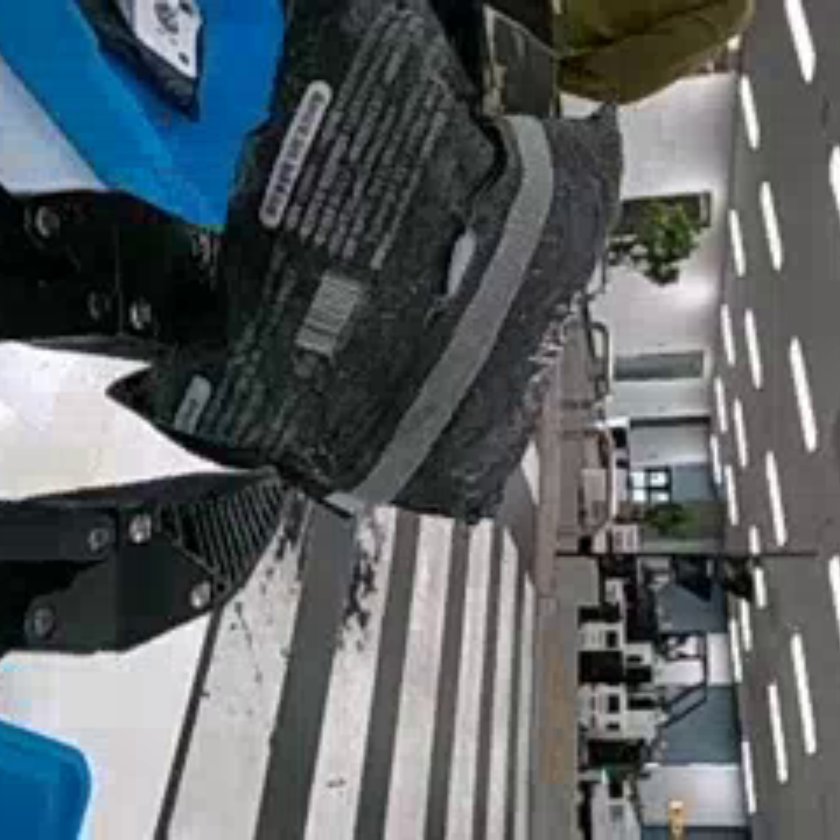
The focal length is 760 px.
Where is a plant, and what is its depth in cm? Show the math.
Position in the image: (649, 250)
Edges: (638, 269), (677, 206)
Size in the image = √((677 − 638)² + (269 − 206)²) = 74 px
True size ≈ 88.0 cm
Depth = focal length × true size / size in the image = 760 × 88.0 / 74 = 903.8 cm
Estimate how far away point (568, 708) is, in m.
7.41
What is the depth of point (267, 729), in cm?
212.2
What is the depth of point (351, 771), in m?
2.66
